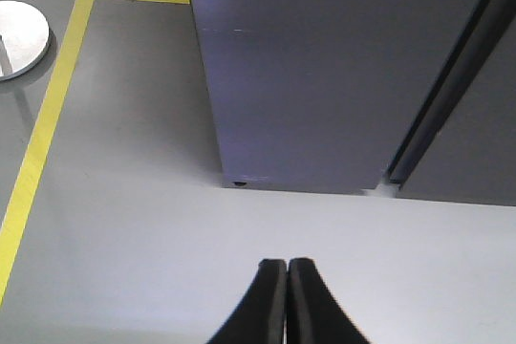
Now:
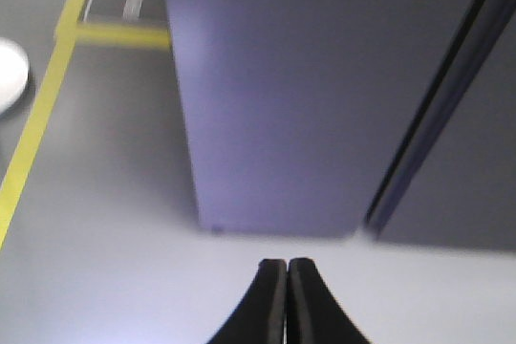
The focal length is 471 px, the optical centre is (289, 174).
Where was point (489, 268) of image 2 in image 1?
[510, 221]
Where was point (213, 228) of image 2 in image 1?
[236, 183]
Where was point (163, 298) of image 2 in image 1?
[189, 249]
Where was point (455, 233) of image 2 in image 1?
[477, 186]
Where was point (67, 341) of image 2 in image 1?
[100, 288]
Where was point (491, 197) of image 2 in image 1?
[515, 149]
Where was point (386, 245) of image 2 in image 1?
[407, 198]
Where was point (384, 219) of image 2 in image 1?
[405, 175]
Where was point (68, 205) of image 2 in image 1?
[95, 160]
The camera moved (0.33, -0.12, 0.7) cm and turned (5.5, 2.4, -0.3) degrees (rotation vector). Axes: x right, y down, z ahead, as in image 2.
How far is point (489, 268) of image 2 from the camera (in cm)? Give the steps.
Match in image 1: (510, 221)
Lens distortion: small
Without the rotation = (510, 221) rotated by (-5.5, -2.4, 0.3) degrees = (489, 267)
Disparity in y = 267 - 268 = -1 px, too small to triangulate
Estimated depth ≈ 117.3 cm
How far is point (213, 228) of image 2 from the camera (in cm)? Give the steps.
Match in image 1: (236, 183)
Lens distortion: small
Without the rotation = (236, 183) rotated by (-5.5, -2.4, 0.3) degrees = (215, 228)
Disparity in x = 215 - 213 = 2 px, too small to triangulate
Estimated depth ≈ 116.3 cm
